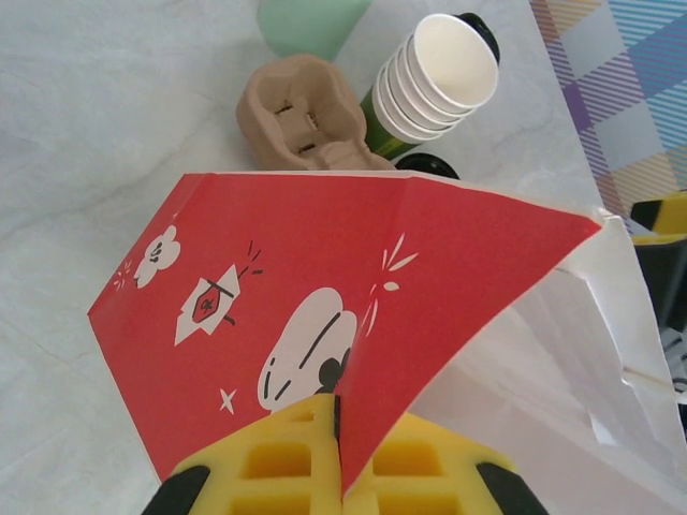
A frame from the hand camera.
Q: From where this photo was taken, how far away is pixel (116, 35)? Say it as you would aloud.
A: four hundred eleven millimetres
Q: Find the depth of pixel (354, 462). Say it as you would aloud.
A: sixty-five millimetres
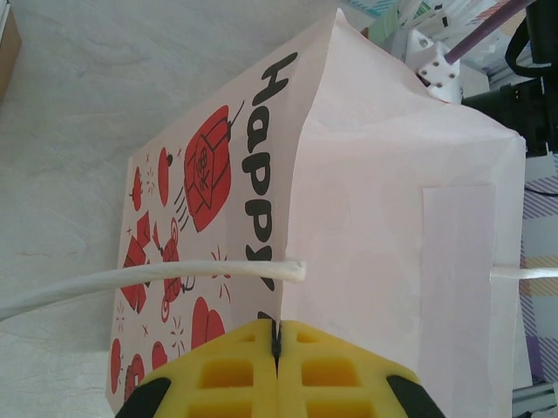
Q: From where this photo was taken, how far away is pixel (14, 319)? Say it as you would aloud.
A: three hundred sixteen millimetres
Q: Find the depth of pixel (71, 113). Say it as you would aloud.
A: three hundred seventy-three millimetres
